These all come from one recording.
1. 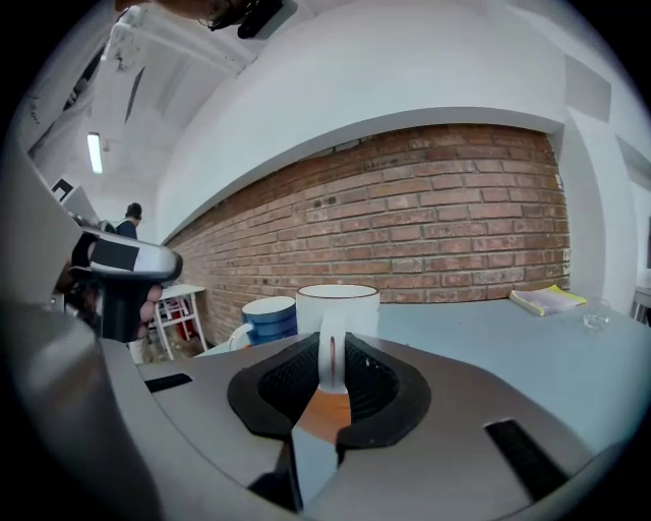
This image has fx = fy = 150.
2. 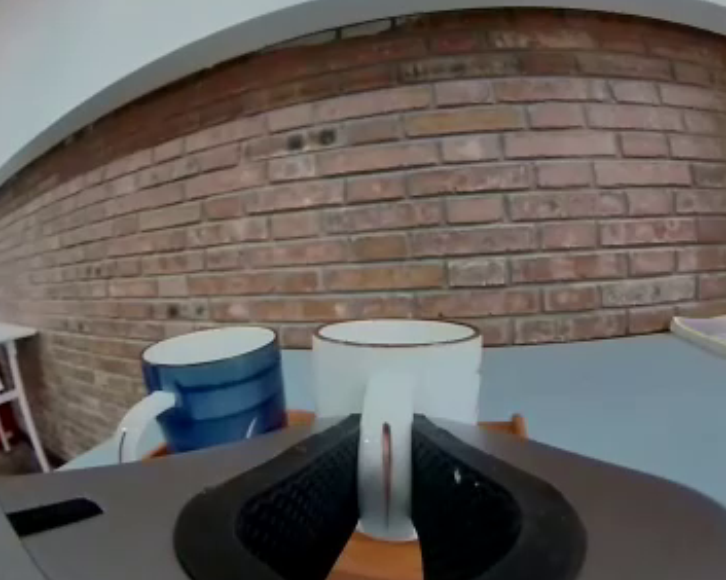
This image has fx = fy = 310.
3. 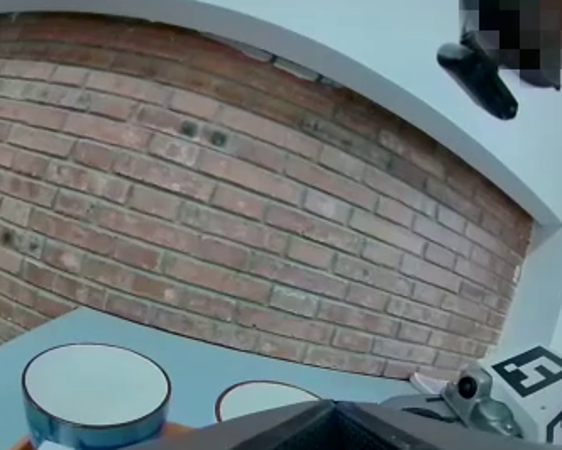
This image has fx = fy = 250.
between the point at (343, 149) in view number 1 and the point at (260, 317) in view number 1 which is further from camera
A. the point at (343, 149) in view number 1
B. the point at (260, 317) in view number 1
A
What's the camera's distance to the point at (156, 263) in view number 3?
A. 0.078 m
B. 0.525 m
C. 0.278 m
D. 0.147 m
B
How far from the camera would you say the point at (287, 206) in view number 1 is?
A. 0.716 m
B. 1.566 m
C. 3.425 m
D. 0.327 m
A
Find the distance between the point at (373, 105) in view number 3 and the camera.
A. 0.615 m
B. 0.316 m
A
